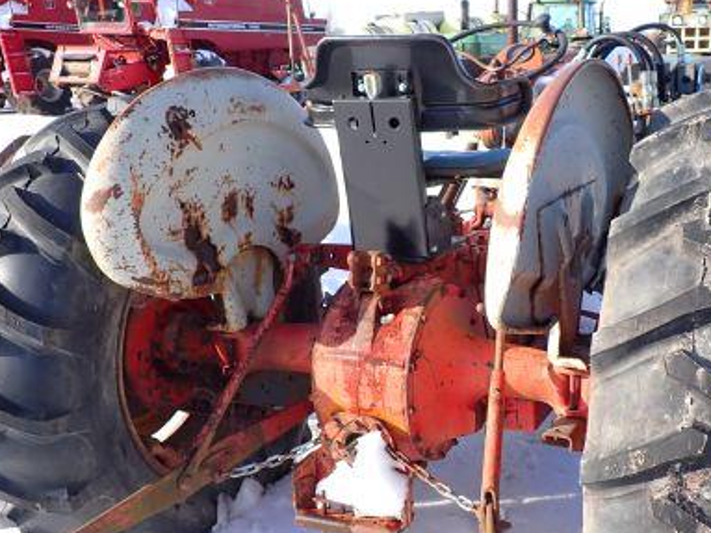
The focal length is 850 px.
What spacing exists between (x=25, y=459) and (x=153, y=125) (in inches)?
38.3

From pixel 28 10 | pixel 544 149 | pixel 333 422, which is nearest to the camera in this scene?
pixel 544 149

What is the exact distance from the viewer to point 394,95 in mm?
2267

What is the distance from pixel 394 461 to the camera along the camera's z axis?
2.36 m

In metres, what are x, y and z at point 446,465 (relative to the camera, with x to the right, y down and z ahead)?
(0.35, 0.77, 3.24)

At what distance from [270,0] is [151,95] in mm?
18471

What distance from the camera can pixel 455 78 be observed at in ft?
7.36

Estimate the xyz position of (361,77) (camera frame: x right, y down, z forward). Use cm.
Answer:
(2, -50, 231)

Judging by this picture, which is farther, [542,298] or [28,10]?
[28,10]

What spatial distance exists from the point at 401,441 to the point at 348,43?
3.55 ft

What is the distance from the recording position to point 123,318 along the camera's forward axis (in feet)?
8.53

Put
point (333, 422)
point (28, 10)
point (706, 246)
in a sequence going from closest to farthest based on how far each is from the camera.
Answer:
point (706, 246)
point (333, 422)
point (28, 10)

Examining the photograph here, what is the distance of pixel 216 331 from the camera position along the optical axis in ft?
8.86

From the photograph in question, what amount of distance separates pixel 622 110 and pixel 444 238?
68 centimetres

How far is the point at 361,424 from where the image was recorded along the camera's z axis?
2.40m

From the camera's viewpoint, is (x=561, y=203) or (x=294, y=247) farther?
(x=294, y=247)

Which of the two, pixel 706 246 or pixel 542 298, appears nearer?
pixel 706 246

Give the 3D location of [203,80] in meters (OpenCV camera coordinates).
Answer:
(-0.41, -0.50, 2.43)

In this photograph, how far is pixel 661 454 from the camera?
1548 millimetres

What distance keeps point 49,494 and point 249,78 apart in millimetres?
1304

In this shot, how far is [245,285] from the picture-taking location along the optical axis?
265 cm

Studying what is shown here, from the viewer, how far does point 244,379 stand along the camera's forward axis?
282 cm

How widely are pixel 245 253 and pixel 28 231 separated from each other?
59 centimetres
